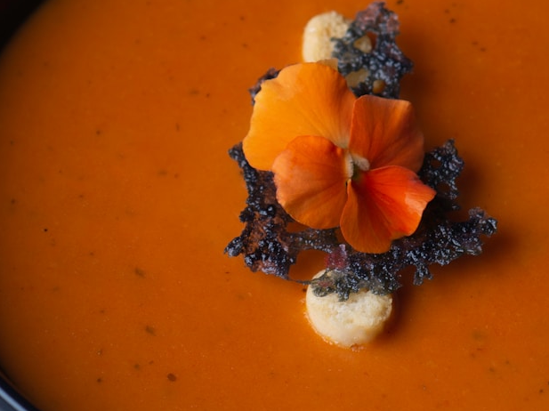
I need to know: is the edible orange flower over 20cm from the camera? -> Yes.
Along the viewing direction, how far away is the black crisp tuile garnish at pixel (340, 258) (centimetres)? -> 38cm.
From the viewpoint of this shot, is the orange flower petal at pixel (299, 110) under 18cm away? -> No.
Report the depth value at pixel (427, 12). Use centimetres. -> 44cm.
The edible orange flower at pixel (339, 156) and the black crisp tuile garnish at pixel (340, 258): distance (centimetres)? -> 2cm.
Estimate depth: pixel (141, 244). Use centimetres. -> 40cm.
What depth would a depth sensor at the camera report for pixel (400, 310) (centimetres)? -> 39cm.
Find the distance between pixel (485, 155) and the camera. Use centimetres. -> 41cm.
